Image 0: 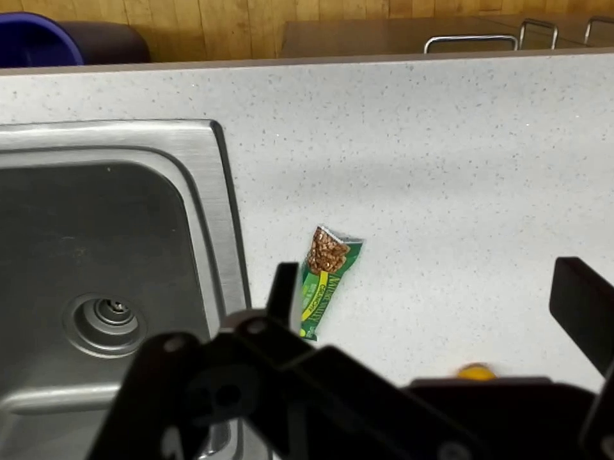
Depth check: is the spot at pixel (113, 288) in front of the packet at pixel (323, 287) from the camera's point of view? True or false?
False.
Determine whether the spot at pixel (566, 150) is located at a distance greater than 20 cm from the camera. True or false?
True.
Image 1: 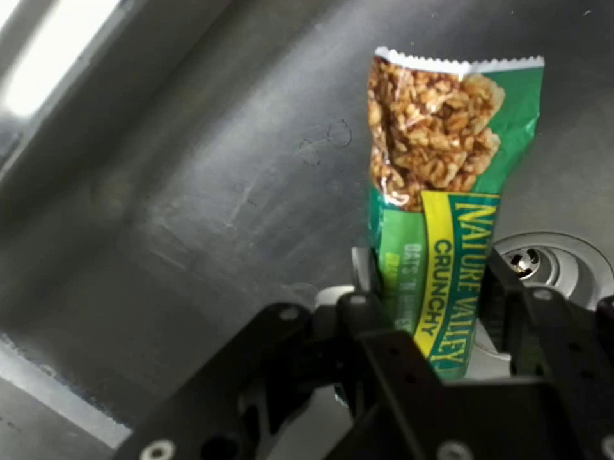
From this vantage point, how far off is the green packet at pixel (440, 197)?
13.1 cm.
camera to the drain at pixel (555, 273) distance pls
34.2 cm.
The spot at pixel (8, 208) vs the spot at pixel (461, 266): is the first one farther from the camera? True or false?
True.
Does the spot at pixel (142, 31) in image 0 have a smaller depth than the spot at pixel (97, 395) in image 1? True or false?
False.
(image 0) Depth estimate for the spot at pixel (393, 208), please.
45.8 cm.
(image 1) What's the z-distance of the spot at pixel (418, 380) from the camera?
8.6 cm.
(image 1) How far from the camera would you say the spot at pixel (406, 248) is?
13.9 cm.
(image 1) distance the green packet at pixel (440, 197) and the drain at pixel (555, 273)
26.3 cm.
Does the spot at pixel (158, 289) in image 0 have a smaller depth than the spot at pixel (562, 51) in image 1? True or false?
False.
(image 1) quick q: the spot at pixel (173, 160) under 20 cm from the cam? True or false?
False.
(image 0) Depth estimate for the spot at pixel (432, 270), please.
49.4 cm.
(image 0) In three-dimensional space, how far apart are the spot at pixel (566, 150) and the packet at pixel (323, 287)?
27.4 cm.
